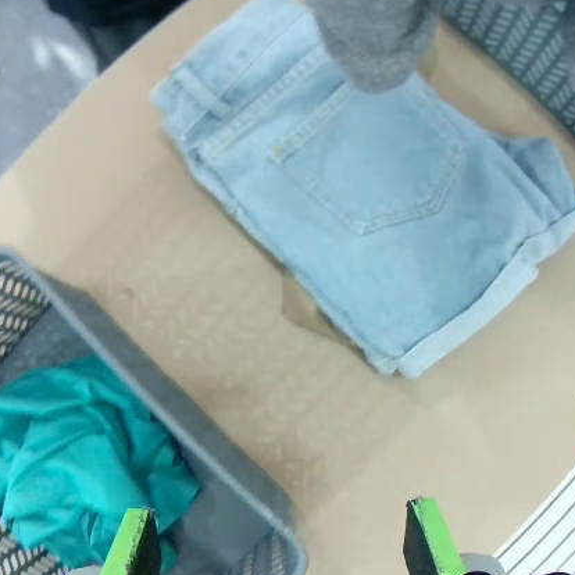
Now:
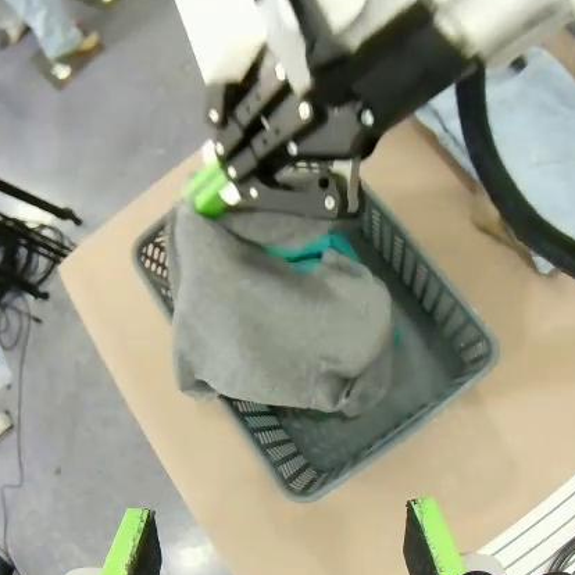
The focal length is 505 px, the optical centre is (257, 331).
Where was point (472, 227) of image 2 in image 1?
[287, 321]
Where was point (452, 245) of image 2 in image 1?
[262, 350]
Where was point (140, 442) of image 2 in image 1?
hidden
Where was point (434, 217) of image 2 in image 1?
[235, 313]
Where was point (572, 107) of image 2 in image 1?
[430, 127]
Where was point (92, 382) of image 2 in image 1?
out of view
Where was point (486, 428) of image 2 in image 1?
[331, 565]
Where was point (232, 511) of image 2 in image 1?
out of view
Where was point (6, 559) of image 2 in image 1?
out of view
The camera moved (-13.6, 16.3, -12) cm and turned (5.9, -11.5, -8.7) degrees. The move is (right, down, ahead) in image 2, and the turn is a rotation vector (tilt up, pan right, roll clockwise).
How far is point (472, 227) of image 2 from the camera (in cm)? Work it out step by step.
Same point in image 1: (287, 321)
Lens distortion: too large to triangulate
Depth by eye ≈ 53.3 cm
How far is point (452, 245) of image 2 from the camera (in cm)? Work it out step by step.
Same point in image 1: (262, 350)
Lens distortion: too large to triangulate
Depth by eye ≈ 53.5 cm
